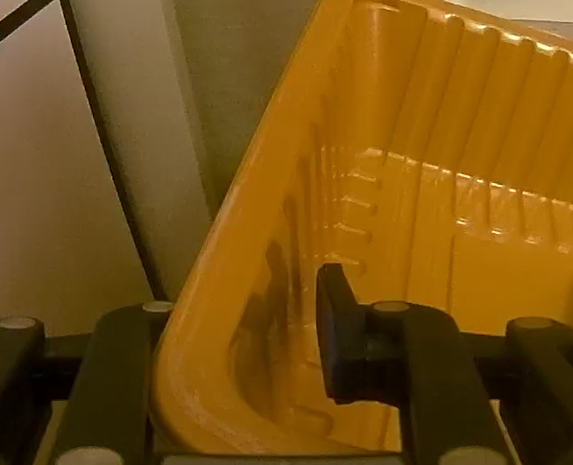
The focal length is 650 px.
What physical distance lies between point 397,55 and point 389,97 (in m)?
0.02

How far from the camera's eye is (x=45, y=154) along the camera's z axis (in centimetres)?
38.1

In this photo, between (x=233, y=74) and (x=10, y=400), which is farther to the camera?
(x=233, y=74)

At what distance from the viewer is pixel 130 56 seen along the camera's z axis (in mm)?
401

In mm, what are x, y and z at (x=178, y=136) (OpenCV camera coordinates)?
(-74, -65, 439)

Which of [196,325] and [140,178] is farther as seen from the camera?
[140,178]

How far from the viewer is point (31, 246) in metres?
0.38

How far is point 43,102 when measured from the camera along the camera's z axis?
37.0 cm

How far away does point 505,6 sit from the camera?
0.927 ft

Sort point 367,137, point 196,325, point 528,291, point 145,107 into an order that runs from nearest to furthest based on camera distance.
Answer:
point 196,325 → point 528,291 → point 367,137 → point 145,107

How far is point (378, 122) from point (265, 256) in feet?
0.47

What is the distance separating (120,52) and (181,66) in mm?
41

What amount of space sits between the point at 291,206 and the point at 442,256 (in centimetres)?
10.0

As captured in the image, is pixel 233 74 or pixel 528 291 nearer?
pixel 528 291

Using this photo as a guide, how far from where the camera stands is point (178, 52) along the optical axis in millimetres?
404

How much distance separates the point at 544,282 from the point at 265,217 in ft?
0.47

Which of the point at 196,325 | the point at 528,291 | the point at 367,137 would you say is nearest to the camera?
the point at 196,325

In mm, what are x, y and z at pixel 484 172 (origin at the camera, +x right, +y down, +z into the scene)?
(83, -24, 267)

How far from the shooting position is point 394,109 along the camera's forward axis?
0.850ft

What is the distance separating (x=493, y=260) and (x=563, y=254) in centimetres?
3.2

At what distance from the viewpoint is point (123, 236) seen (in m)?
0.48

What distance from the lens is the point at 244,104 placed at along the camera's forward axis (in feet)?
1.54

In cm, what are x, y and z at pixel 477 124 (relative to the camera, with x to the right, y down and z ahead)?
(7.7, -4.2, 25.6)
